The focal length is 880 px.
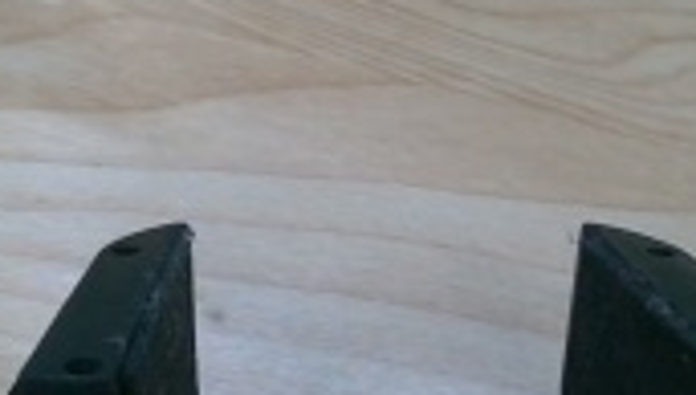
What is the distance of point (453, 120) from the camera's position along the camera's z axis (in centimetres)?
15.1

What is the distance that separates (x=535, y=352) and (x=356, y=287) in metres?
0.03

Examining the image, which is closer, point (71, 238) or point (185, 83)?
point (71, 238)

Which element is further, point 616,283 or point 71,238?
point 71,238

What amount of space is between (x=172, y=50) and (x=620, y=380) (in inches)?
4.02

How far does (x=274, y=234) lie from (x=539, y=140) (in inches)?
1.87

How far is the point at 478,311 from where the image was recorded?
0.424 ft

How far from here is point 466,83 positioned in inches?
6.15

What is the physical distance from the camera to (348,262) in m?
0.13

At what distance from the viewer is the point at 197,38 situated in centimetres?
16.0

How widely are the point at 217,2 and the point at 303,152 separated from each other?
40 millimetres

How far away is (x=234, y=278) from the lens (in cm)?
13.1

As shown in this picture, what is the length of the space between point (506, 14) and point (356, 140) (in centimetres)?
4.2

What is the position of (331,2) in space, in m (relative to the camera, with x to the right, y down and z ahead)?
(-0.003, -0.036, 0.167)

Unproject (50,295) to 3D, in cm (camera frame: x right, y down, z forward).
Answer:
(-4.4, 1.5, 12.8)

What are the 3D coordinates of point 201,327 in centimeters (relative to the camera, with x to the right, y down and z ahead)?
(-2.1, 1.9, 12.6)

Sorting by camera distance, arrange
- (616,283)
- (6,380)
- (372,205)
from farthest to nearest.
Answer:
(372,205) → (6,380) → (616,283)

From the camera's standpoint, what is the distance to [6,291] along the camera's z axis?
12.8 centimetres

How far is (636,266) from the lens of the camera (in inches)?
3.48

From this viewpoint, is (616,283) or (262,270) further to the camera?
(262,270)

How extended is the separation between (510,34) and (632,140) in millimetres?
30

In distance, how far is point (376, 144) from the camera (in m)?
0.15

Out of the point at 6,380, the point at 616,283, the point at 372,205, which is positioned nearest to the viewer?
the point at 616,283
